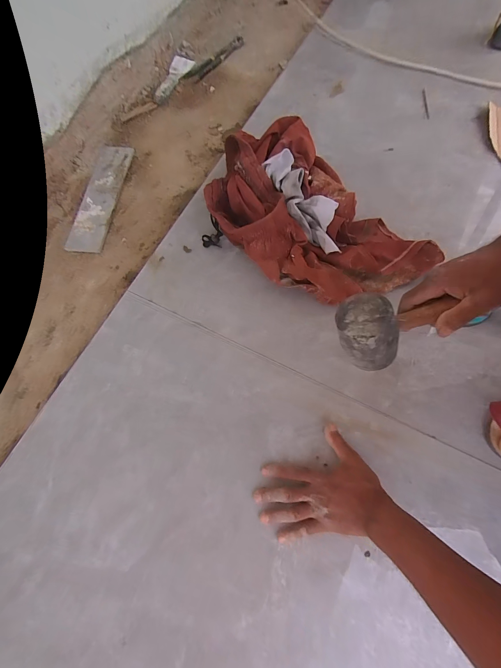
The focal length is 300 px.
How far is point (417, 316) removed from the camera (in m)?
0.366

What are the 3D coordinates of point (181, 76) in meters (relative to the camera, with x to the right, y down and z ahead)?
(-0.191, -0.711, 0.837)

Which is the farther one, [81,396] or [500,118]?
[500,118]

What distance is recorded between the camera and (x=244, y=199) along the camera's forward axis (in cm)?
54.8

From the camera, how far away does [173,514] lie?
44.4 centimetres

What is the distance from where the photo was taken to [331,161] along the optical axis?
2.148 ft

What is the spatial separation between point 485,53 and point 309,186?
2.348ft

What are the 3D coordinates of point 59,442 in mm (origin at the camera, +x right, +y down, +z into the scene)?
(-303, 172, 481)

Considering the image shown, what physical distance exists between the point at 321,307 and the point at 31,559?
592 mm

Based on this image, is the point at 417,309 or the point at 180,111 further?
the point at 180,111

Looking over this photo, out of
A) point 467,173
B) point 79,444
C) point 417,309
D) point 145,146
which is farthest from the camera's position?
point 145,146

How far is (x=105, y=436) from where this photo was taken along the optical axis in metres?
0.487

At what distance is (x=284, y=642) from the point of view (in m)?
0.389

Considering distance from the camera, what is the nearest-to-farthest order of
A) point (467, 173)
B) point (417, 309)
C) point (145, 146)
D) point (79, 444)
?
point (417, 309), point (79, 444), point (467, 173), point (145, 146)

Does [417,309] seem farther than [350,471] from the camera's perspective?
No

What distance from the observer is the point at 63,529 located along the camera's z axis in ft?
1.470

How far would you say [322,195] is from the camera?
536mm

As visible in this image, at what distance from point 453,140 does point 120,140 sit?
0.789 meters

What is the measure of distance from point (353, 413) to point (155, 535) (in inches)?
13.57

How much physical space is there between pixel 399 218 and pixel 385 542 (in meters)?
0.560

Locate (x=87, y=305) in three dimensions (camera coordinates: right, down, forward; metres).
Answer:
(-0.338, -0.060, 0.628)

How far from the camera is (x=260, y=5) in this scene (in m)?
0.939

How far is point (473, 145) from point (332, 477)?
0.749 metres
